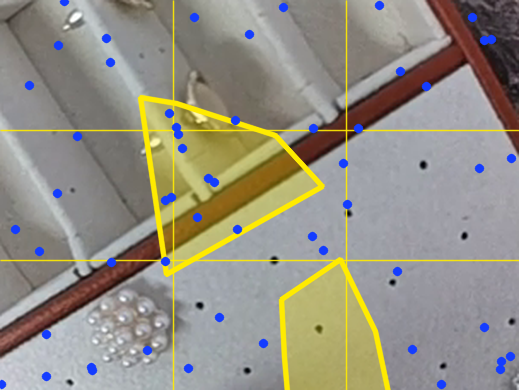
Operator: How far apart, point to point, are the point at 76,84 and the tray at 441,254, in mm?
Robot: 76
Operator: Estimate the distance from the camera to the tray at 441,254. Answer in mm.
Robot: 94
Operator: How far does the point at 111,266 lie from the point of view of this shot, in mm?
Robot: 96
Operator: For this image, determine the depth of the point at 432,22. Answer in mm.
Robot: 91
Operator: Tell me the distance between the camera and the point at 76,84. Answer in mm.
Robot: 111
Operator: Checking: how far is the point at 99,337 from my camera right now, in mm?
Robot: 93
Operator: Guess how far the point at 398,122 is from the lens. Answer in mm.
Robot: 92
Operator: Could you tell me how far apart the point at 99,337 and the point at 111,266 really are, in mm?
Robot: 12
